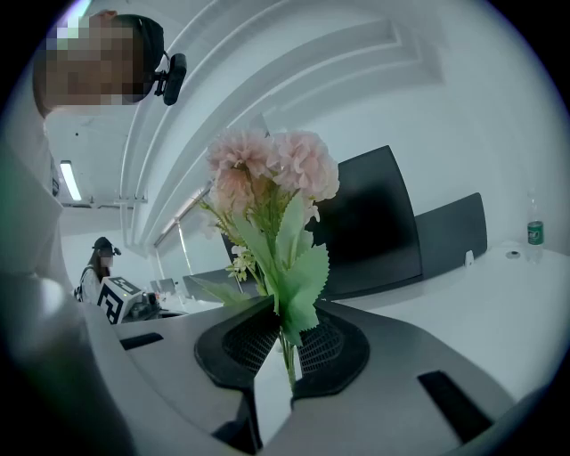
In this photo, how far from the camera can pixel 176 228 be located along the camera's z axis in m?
1.587

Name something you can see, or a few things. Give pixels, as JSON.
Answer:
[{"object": "blooms", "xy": [303, 164]}, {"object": "stems", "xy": [287, 357]}]

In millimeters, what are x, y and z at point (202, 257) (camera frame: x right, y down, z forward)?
(-898, 324, 1306)

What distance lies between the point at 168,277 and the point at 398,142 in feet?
11.259

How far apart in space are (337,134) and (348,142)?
0.217 feet

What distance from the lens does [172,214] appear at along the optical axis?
1464 mm

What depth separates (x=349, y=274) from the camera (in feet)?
1.084

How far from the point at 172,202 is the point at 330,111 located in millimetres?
1738

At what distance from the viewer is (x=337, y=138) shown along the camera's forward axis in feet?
1.606

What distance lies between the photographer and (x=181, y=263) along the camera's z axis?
1.629m

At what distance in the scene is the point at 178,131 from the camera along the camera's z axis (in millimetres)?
851

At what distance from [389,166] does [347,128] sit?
34.5cm

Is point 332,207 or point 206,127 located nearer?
point 332,207

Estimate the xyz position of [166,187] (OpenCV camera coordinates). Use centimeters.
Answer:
(-129.1, -43.8, 114.1)

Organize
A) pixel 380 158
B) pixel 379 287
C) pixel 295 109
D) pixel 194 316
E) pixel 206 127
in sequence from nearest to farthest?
pixel 194 316
pixel 380 158
pixel 379 287
pixel 295 109
pixel 206 127

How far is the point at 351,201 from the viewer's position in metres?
0.304

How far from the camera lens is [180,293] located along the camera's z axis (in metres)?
0.973
